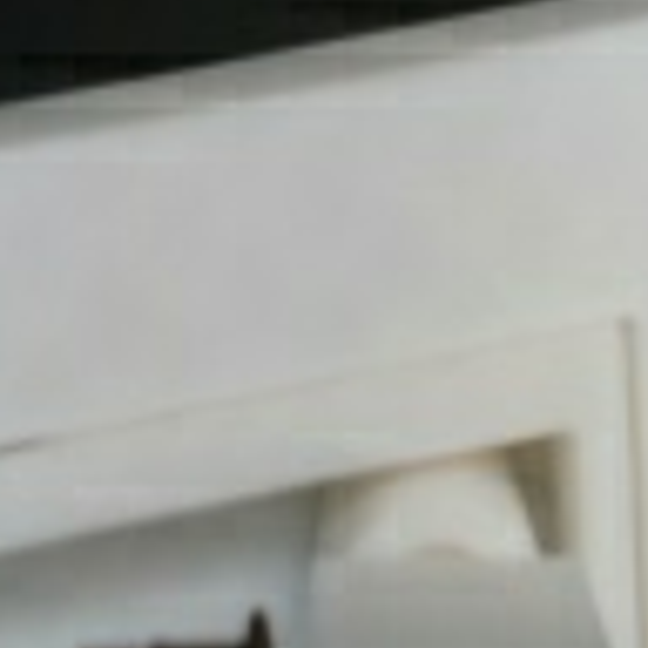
Can you estimate how far the spot at (381, 462) is from the spot at (340, 124)? [m]
Answer: 0.024 m
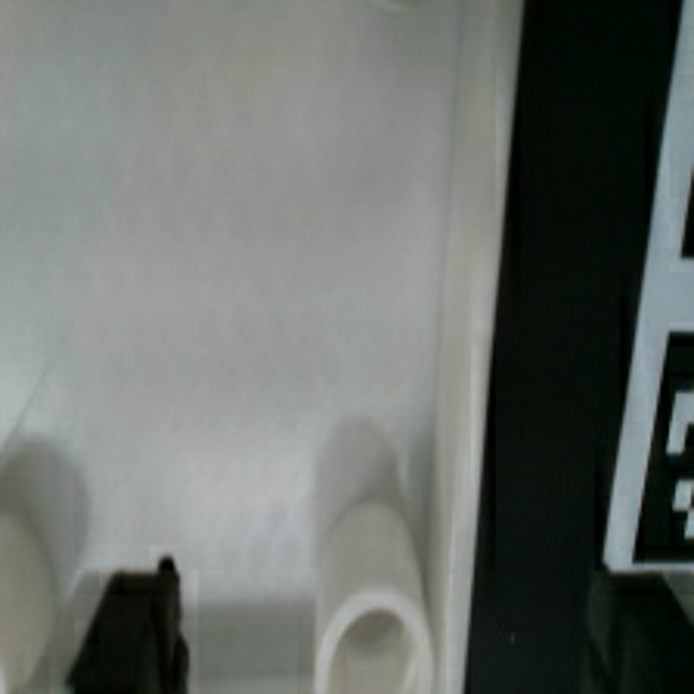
Can you estimate how far the spot at (29, 60) is from the spot at (156, 113)? [m]
Answer: 0.033 m
